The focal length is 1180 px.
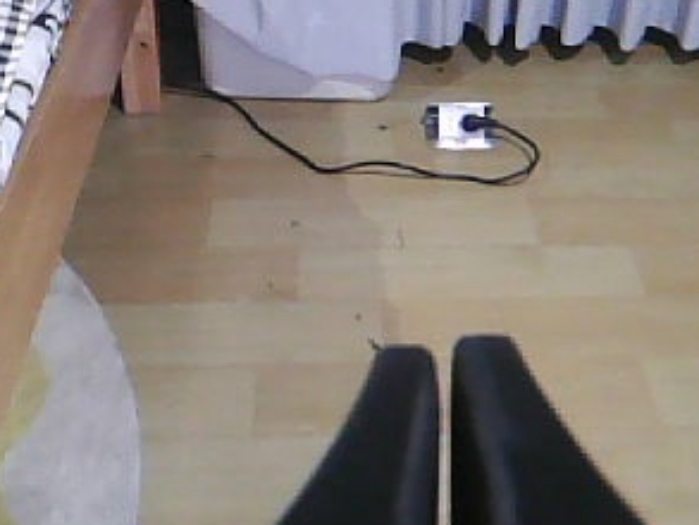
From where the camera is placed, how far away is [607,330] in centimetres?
158.2

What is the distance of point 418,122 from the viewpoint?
2.02 m

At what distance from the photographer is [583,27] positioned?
7.108 feet

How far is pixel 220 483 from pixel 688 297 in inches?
27.57

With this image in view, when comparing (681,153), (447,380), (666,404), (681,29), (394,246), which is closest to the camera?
(447,380)

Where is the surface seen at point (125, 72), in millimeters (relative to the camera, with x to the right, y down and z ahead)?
(-368, -312, 1959)

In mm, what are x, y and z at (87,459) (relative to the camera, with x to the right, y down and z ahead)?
(-288, 215, 1378)

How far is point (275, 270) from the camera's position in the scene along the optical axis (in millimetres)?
1676

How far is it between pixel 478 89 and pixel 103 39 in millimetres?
819

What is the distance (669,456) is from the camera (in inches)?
55.11

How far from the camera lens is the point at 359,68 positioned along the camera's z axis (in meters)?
2.00

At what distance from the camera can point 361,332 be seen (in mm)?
1573

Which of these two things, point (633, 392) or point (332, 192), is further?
point (332, 192)

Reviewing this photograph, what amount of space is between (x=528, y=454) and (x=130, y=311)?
1.54 m

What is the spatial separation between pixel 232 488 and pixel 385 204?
23.42 inches

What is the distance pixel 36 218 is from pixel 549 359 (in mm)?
680

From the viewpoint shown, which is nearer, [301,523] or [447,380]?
[301,523]

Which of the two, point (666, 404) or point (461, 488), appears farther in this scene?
point (666, 404)

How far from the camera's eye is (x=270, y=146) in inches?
76.42

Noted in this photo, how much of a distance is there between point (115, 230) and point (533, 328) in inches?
24.41

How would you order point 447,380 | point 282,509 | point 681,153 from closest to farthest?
1. point 447,380
2. point 282,509
3. point 681,153

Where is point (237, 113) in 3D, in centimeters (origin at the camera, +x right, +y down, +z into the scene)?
(-19.1, -25.4, 202.7)

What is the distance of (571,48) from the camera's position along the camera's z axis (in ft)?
7.40
